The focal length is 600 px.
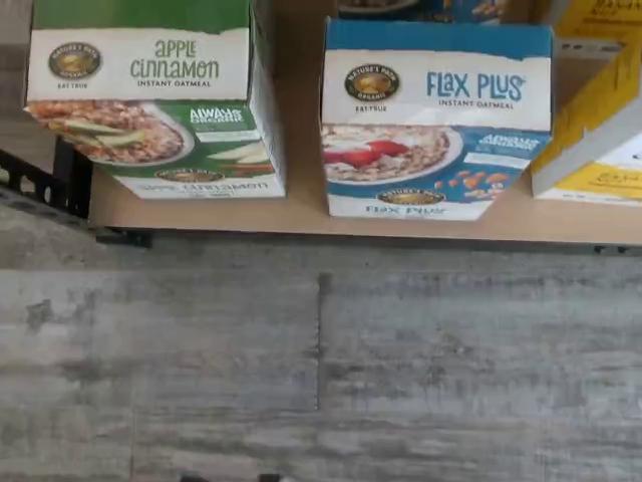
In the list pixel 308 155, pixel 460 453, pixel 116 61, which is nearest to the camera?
pixel 116 61

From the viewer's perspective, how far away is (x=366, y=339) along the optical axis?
587 mm

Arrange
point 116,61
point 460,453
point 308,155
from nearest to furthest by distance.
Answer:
point 116,61, point 308,155, point 460,453

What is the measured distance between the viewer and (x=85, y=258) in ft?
2.00

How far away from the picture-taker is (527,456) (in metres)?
0.57

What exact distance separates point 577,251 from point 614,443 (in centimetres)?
18.1

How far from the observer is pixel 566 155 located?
444 millimetres

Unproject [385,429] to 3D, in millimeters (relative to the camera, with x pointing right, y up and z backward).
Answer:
(53, -168, -575)

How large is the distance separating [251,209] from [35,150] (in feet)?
0.85

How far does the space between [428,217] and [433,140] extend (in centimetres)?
16.3

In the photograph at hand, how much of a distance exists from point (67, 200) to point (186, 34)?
0.23 meters

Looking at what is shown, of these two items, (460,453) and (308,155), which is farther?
(460,453)

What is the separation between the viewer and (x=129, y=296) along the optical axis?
0.60 metres

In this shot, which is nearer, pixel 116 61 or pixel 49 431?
pixel 116 61

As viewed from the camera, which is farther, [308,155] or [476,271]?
[476,271]

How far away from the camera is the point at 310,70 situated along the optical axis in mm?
538

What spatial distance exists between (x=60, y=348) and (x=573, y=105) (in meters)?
0.51

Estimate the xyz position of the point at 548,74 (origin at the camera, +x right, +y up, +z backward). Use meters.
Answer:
(0.117, 0.095, -0.326)

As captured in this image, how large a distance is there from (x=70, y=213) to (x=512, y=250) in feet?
1.27

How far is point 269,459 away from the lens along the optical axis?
1.896ft

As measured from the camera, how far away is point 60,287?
607mm

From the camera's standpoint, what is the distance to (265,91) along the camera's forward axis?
0.38m

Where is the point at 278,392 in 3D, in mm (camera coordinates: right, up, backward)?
(-49, -135, -584)
